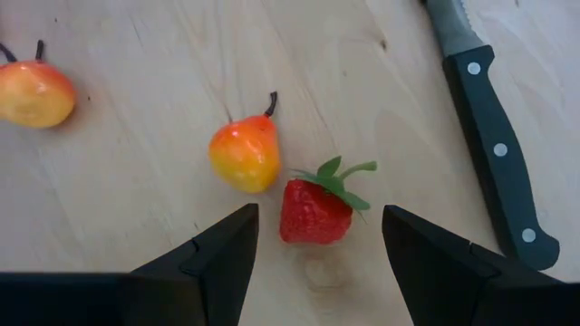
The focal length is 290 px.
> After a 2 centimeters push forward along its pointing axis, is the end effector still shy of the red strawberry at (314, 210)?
No.
